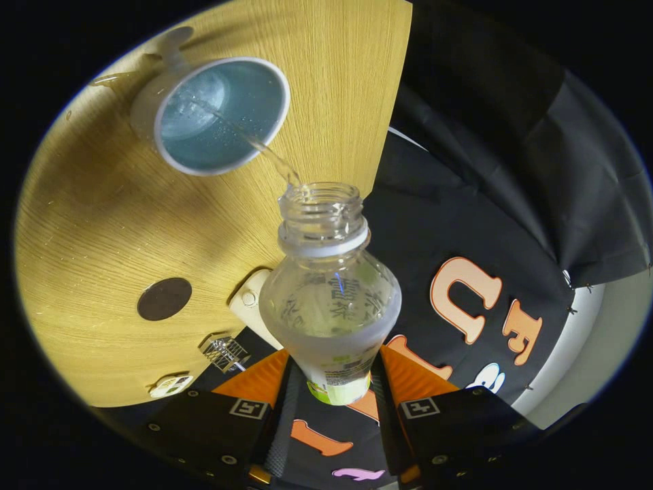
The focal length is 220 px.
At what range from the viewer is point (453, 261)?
731 millimetres

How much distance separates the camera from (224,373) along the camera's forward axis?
1.839ft

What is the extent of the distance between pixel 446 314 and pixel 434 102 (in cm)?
89.4

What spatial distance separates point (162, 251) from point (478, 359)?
3.193 feet

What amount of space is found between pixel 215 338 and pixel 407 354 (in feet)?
1.866

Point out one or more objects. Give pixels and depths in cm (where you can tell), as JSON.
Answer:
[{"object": "bottle", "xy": [330, 299], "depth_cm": 7.9}, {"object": "cup", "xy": [222, 113]}, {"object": "coaster", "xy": [164, 299], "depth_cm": 28.2}, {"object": "table", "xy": [99, 224]}]

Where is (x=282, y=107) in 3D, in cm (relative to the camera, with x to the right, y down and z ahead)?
(-2.4, -8.3, 9.4)

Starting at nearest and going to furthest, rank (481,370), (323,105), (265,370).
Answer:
(265,370), (323,105), (481,370)

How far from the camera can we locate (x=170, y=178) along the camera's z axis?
18.0 cm

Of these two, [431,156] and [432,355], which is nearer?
[432,355]

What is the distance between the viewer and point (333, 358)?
0.273ft

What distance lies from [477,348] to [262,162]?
0.906m

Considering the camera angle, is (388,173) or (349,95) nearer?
(349,95)

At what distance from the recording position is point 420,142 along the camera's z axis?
32.81 inches

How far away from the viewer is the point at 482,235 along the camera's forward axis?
0.775 m

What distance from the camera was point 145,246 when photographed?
0.673ft

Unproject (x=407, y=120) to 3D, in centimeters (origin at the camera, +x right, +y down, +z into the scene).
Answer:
(33.0, -60.2, 75.2)

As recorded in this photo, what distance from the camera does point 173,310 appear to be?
315 mm
